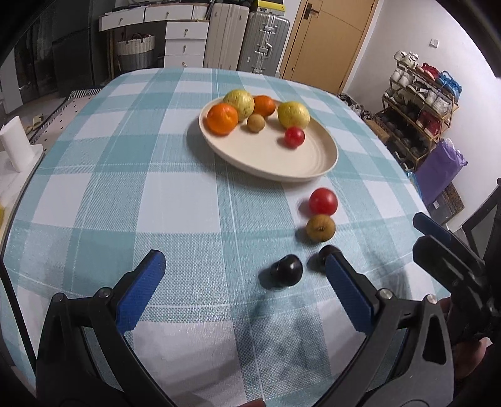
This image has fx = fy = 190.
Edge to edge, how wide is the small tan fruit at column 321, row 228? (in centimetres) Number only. 3.0
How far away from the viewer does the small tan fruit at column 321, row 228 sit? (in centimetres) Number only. 18.5
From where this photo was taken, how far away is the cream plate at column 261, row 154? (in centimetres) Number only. 27.1
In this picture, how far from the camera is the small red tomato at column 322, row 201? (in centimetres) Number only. 20.9
